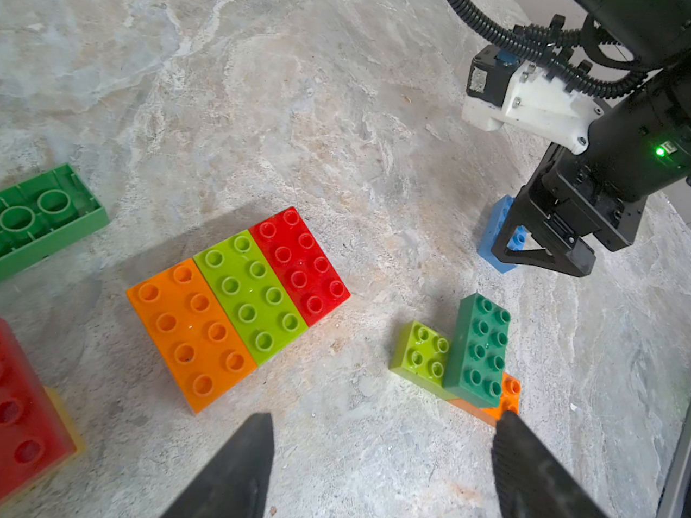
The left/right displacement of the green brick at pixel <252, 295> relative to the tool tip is seven centimetres left.
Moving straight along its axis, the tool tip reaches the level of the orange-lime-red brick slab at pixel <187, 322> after seven centimetres.
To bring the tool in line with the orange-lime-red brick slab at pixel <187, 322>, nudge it left.
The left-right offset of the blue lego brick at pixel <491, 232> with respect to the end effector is nine centimetres right.
